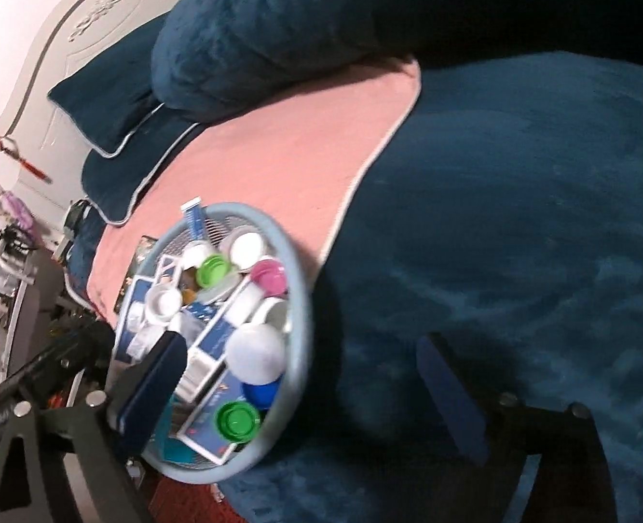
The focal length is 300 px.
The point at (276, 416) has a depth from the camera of 15.8cm.
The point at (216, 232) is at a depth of 28.2cm.
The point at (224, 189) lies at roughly 41.8cm from the camera.
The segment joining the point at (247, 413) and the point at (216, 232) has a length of 18.1cm.
